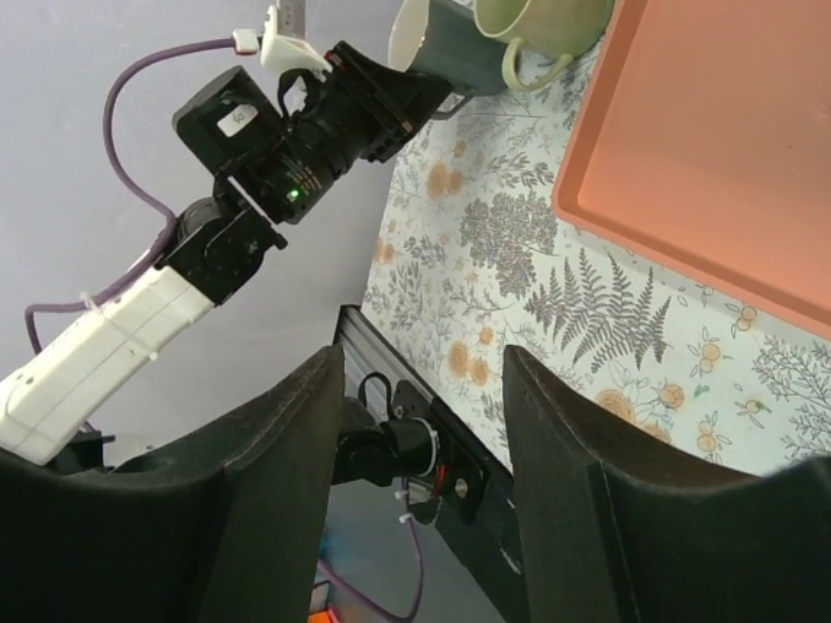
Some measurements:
Operator: If this picture were projected onto a screen, which side would the tray at (727, 155) be on for the audience in front: right or left?
Robot: right
Operator: Which half of a non-mirrored copy of this photo contains the part of the tray at (727, 155), left or right?
Robot: right
